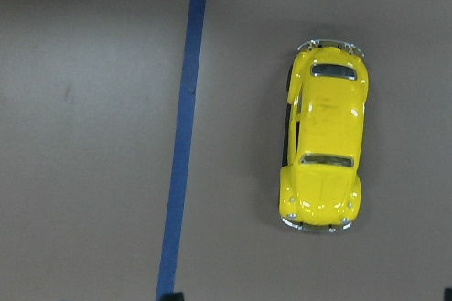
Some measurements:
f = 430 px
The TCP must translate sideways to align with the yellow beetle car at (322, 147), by 0.01 m right.
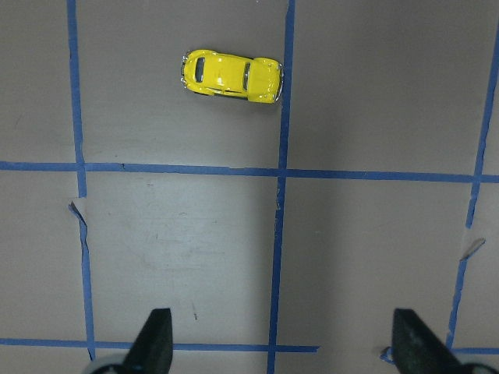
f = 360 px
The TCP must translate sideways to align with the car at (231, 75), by 0.04 m left.
